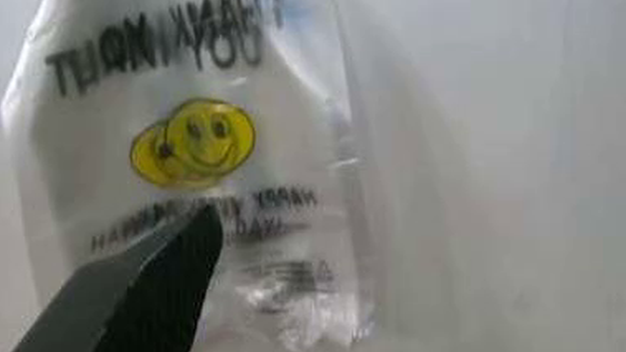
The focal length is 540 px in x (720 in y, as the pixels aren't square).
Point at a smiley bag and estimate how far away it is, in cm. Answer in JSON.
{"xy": [180, 81], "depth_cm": 52.4}
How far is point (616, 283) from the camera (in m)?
0.619
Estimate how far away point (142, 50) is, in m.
0.522
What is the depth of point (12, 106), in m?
0.455
